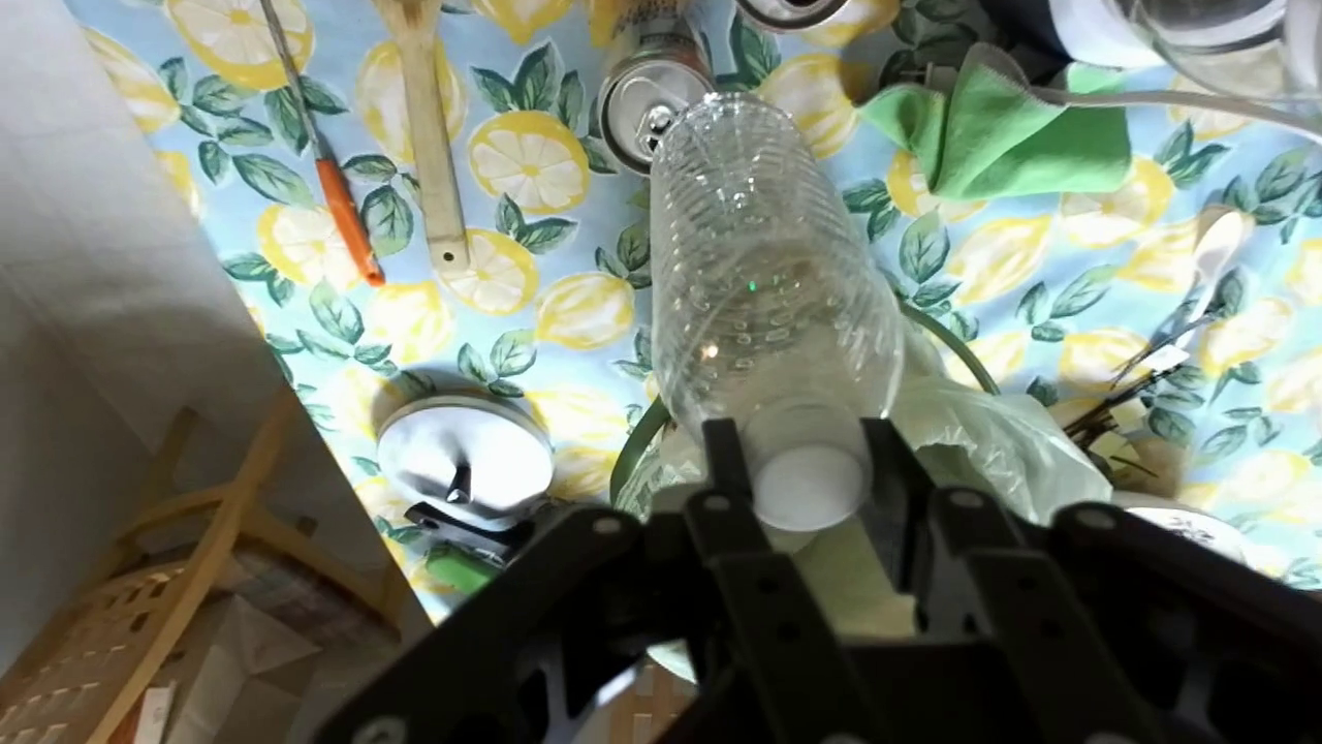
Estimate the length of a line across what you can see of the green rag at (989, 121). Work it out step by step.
Actual size ≈ 15.2 cm
Opposite edges: (879, 128), (1123, 113)
Apparent size = sqrt((1123 - 879)^2 + (128 - 113)^2) = 244 px
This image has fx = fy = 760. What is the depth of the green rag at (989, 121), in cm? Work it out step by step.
Depth = focal length * actual size / apparent size = 760 * 15.2 / 244 = 47.3 cm
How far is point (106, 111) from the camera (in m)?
1.29
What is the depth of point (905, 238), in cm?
55.6
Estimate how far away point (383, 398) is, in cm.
66.2
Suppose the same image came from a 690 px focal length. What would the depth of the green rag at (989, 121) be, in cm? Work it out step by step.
Depth = focal length * actual size / apparent size = 690 * 15.2 / 244 = 43.0 cm
